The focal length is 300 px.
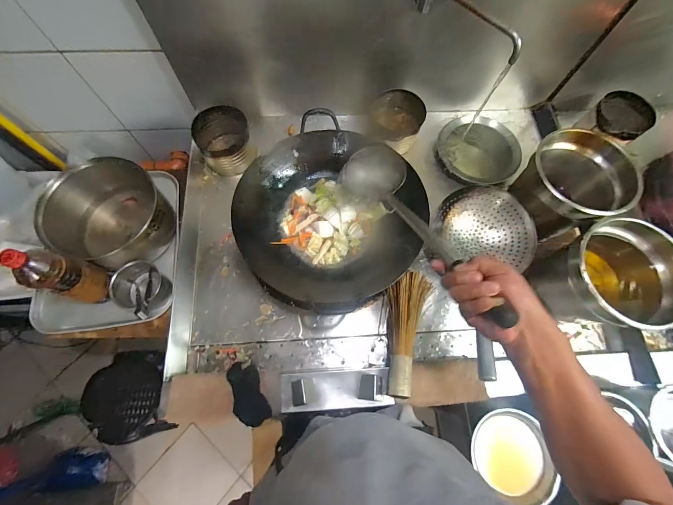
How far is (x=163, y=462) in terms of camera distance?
1.25 m

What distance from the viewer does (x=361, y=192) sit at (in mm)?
699

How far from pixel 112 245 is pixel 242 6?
75.4cm

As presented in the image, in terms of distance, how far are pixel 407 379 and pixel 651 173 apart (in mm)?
1009

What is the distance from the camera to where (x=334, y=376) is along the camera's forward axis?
2.240 feet

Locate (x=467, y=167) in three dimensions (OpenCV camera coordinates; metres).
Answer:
(0.390, -0.253, 0.894)

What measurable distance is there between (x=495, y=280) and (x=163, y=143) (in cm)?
133.0

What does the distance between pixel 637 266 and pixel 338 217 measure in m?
0.71

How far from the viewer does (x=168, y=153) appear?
49.08 inches

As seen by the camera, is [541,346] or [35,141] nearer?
[541,346]

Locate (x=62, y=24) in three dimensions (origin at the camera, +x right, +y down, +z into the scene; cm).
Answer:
(-97.5, -81.4, 107.0)

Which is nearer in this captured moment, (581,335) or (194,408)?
(581,335)

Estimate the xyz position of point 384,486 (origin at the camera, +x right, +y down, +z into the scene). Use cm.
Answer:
(4.4, 21.5, 27.6)

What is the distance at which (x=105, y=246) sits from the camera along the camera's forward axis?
2.706 feet

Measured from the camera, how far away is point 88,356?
1415 mm

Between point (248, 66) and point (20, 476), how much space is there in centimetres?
158.1

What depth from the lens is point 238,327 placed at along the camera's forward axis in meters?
0.75

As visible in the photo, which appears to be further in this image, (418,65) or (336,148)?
(418,65)

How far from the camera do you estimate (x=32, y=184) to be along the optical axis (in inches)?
41.16

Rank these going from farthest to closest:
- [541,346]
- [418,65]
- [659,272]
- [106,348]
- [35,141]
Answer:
[106,348] > [35,141] > [418,65] > [659,272] > [541,346]

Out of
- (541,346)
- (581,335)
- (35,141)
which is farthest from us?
(35,141)

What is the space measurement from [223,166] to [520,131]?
0.98 meters

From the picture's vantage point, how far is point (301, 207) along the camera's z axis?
0.77 meters
